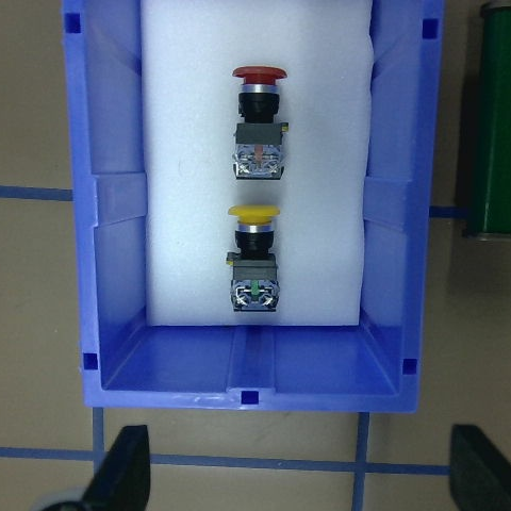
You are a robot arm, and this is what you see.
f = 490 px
Which way is the red cap near 264,75 from the fingertips, left or right, and how far, in mm?

Left 15 millimetres.

